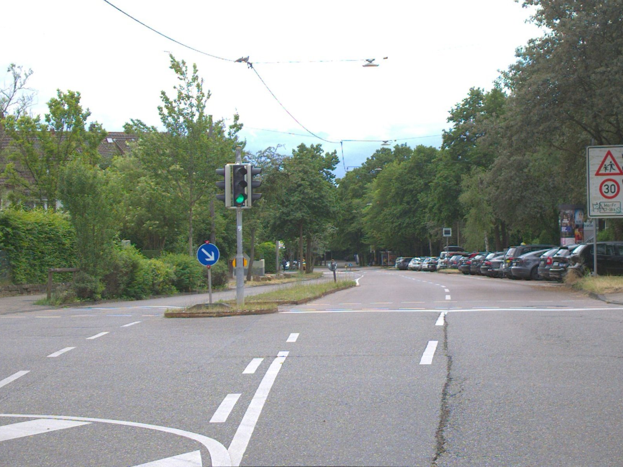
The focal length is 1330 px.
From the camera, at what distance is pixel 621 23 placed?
35993 mm

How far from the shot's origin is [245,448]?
8.65 m

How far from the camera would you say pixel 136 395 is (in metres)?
11.4

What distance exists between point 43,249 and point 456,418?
32213mm

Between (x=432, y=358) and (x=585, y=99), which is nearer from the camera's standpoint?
(x=432, y=358)

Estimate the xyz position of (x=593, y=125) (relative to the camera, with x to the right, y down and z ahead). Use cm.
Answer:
(823, -312, 3896)

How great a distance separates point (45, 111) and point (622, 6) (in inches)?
1539

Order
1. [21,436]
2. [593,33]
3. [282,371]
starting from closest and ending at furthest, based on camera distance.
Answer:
[21,436]
[282,371]
[593,33]

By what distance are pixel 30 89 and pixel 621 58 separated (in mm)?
38994

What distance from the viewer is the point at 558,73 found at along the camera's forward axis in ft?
121

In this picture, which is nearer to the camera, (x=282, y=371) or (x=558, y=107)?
(x=282, y=371)

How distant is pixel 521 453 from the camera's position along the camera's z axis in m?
8.44

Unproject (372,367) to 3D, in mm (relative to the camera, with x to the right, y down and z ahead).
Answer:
(597, 1317, 13191)

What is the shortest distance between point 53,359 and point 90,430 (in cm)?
543

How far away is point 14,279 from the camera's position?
38.1m

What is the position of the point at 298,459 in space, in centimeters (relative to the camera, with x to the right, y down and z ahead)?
(-8, 140, 835)

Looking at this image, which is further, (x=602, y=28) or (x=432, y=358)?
(x=602, y=28)

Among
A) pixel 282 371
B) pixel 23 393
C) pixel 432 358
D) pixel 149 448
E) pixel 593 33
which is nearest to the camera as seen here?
pixel 149 448

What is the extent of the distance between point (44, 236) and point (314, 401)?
30806 millimetres

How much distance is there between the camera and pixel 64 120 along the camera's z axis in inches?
2617

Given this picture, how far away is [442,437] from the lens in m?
9.06

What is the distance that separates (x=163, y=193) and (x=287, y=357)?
44050 mm

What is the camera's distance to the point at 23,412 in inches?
412
